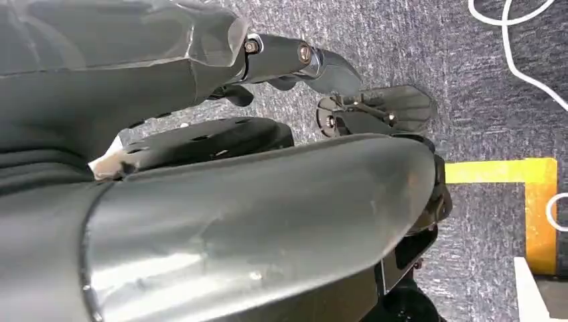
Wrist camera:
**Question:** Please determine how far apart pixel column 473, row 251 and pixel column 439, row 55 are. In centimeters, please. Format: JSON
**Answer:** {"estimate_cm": 40.0}

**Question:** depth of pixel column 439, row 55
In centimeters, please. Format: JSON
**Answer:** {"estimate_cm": 50.5}

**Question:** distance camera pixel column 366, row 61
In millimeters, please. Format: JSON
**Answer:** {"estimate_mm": 566}

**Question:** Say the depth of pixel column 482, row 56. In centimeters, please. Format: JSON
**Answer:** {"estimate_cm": 47.7}

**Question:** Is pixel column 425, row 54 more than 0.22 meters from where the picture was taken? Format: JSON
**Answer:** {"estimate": true}

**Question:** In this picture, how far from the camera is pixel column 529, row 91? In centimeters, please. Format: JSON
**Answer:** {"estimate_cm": 46.2}

